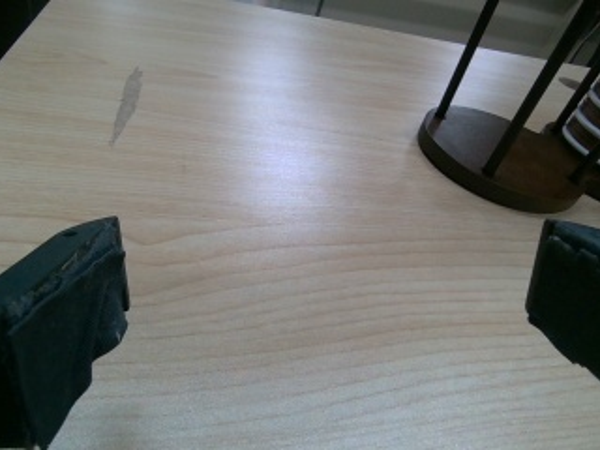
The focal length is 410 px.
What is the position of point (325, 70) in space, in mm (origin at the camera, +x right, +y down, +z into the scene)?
(21, -128, 338)

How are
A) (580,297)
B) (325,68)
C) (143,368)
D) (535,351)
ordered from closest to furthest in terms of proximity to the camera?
(580,297) → (143,368) → (535,351) → (325,68)

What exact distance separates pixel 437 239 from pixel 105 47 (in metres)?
0.251

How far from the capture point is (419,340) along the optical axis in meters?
0.153

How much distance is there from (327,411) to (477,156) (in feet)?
0.626

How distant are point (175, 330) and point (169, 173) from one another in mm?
87

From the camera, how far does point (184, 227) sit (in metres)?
0.168

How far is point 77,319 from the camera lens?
0.068 meters

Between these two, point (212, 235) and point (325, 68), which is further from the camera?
point (325, 68)

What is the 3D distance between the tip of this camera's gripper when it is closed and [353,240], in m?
0.075

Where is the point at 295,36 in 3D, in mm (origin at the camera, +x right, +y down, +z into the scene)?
(-5, -178, 383)

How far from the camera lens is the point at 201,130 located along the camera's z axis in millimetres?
225

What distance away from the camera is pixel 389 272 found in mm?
176

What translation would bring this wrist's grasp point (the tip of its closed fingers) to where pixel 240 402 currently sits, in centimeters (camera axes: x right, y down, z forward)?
(-2.3, 4.5, 0.6)

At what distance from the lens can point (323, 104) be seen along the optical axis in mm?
288

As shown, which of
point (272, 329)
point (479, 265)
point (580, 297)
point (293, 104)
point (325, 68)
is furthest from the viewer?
point (325, 68)

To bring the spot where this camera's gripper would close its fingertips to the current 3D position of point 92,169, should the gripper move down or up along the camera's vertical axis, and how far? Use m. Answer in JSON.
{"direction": "up", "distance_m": 0.033}

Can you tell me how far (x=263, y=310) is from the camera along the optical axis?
146mm

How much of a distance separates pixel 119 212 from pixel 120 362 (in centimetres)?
6.8

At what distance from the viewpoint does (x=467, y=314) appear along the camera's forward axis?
0.169 metres

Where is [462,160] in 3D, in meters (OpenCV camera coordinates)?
(0.096, -0.038, 0.245)

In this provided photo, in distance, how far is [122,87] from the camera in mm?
241

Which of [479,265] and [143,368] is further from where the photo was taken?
[479,265]

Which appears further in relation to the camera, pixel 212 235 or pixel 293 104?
pixel 293 104

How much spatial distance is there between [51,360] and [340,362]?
0.315 feet

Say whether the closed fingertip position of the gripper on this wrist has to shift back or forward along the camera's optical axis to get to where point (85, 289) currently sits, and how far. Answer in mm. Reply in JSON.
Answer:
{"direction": "back", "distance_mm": 44}

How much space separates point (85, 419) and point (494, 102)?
392 mm
